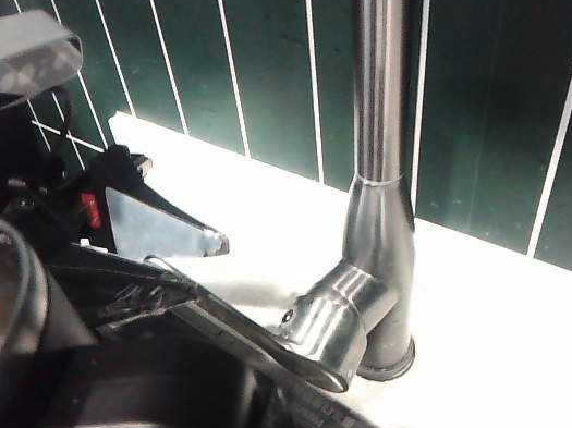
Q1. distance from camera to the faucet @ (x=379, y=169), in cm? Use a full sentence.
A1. From the lens, the faucet @ (x=379, y=169) is about 22.7 centimetres away.

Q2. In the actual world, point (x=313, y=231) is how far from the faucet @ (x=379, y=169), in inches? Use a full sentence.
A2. The segment joining point (x=313, y=231) and the faucet @ (x=379, y=169) has a length of 6.6 inches.

